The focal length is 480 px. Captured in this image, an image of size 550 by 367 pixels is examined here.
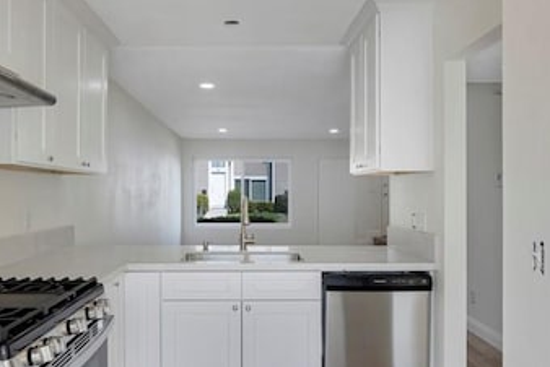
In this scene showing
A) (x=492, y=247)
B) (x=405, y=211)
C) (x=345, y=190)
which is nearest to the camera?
(x=405, y=211)

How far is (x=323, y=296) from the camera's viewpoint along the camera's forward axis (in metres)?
2.76

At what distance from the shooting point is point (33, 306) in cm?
149

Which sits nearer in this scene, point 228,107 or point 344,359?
point 344,359

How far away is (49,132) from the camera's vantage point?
2.27 meters

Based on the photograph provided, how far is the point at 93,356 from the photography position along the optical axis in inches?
69.4

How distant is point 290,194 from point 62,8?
7215 millimetres

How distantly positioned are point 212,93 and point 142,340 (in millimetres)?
3008

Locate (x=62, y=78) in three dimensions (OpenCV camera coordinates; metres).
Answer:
(-1.12, -0.55, 2.48)

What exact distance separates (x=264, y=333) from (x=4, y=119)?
1742 millimetres

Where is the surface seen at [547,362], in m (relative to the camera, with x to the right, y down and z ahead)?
(0.69, 0.46, 1.27)

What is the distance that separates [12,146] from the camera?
6.33ft

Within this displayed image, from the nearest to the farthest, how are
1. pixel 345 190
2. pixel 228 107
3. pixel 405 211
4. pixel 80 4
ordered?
pixel 80 4 → pixel 405 211 → pixel 228 107 → pixel 345 190

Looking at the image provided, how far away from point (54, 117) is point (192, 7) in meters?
1.01

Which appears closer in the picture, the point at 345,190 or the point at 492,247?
the point at 492,247

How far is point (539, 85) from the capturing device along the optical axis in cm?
133

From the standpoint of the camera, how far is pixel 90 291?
5.97 ft

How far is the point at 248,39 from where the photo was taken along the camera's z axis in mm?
3335

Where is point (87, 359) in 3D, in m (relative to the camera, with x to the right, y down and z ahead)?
(-0.67, 0.63, 1.67)

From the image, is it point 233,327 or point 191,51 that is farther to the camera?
point 191,51

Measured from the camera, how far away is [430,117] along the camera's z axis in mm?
2824

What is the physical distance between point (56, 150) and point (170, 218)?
18.9 ft

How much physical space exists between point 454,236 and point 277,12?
1.60m
